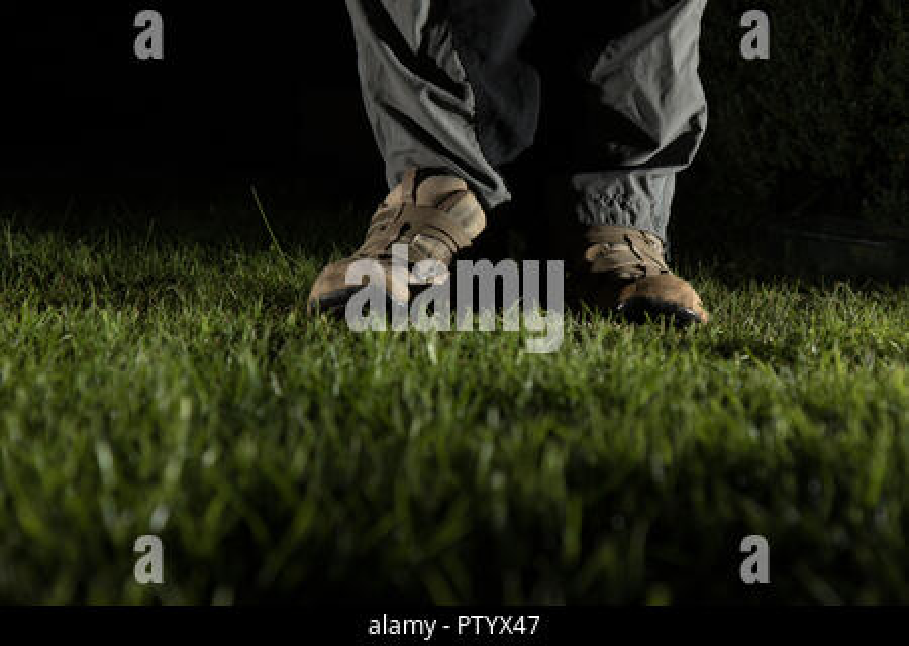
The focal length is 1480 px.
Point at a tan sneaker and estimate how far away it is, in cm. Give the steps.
Location: (415, 229)
Opposite edges: (312, 311), (471, 192)
Apparent size = sqrt((471 - 312)^2 + (311 - 192)^2) = 199 px
Physical size ≈ 20.0 cm
Depth = focal length * physical size / apparent size = 1480 * 20.0 / 199 = 148.7 cm
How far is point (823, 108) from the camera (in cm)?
185.9
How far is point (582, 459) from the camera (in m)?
1.013
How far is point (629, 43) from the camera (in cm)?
154.7
